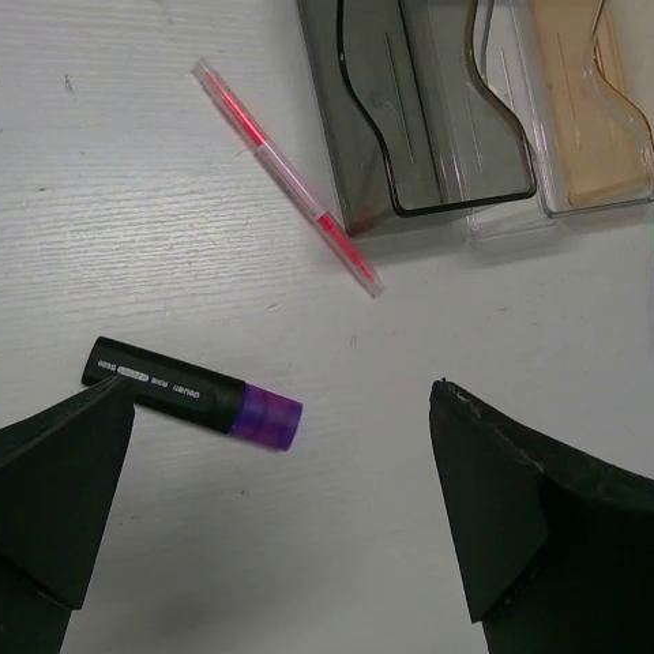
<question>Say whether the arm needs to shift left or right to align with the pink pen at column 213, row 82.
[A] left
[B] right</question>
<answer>[A]</answer>
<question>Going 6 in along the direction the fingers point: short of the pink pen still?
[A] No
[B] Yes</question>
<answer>[B]</answer>
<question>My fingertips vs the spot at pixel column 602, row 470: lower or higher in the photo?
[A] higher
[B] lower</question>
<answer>[A]</answer>
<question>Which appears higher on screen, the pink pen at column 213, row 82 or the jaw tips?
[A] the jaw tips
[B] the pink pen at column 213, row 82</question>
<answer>[B]</answer>
